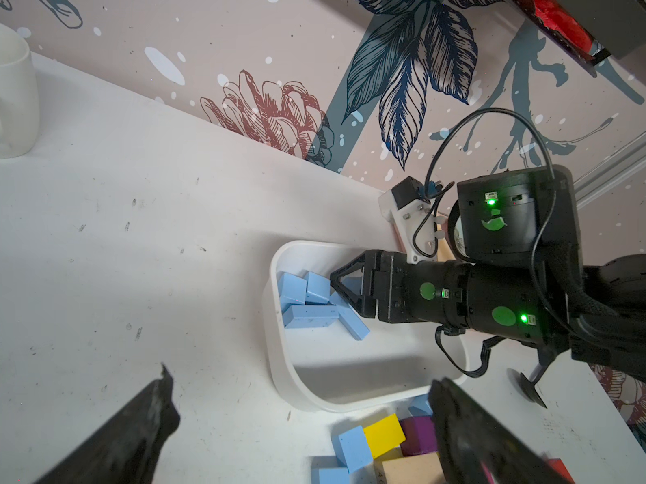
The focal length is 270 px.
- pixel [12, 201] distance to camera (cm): 24.1
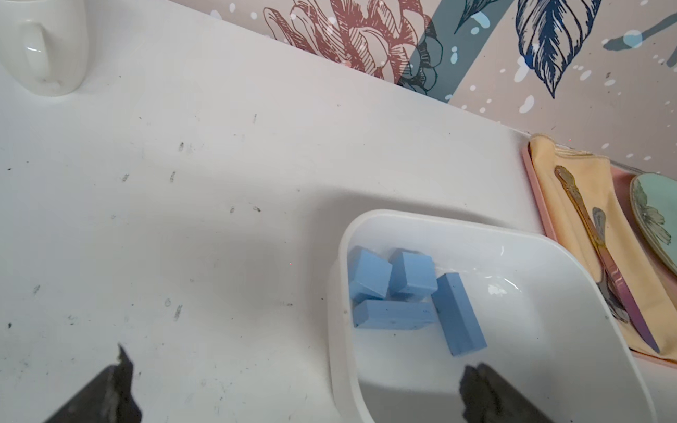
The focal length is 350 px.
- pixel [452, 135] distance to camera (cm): 49.8
